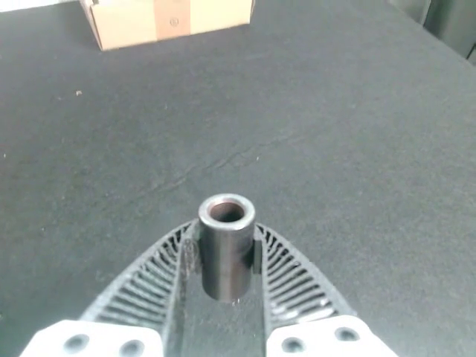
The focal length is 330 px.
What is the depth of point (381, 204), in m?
0.300
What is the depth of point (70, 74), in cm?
34.8
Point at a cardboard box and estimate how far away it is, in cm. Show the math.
Pixel: (121, 22)
Edge pixels: (91, 25), (237, 25)
Size in pixels = 237 − 91 = 146 px
Actual size ≈ 17.4 cm
Depth = focal length × actual size ÷ size in pixels = 330 × 17.4 ÷ 146 = 39.3 cm
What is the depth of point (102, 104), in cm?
33.0
